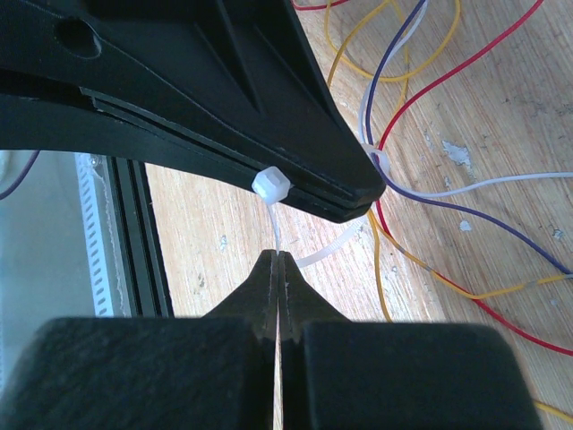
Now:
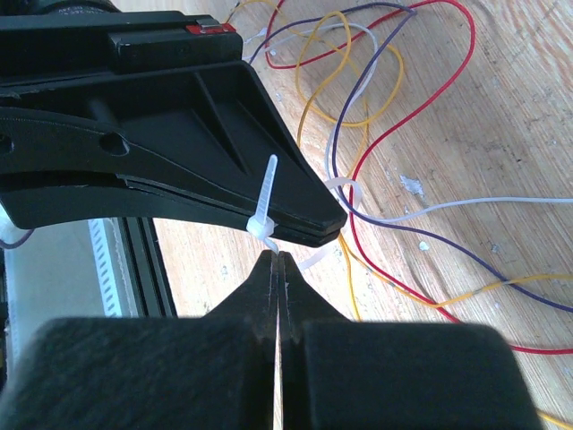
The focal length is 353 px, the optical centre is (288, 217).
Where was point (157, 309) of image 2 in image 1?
[146, 278]
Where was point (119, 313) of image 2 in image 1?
[105, 281]
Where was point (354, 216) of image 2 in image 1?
[387, 186]
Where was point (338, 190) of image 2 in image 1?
[370, 155]
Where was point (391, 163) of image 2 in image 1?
[433, 126]
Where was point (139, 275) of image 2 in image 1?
[129, 239]
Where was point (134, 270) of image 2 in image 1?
[124, 234]
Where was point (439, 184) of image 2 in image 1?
[492, 154]
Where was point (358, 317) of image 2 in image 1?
[380, 304]
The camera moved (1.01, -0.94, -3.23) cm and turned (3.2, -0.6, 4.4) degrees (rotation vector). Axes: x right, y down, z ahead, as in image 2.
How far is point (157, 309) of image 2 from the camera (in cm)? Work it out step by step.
In image 1: (146, 278)
Lens distortion: small
Corrected for the turn = (146, 278) rotated by (-3.2, 0.6, -4.4) degrees = (154, 309)
Disparity in x = 154 − 157 = -3 px, too small to triangulate
Depth by eye ≈ 35.5 cm
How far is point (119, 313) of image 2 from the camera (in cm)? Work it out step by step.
In image 1: (105, 281)
Lens distortion: small
Corrected for the turn = (105, 281) rotated by (-3.2, 0.6, -4.4) degrees = (114, 315)
Disparity in x = 114 − 119 = -5 px, too small to triangulate
Depth by eye ≈ 39.7 cm
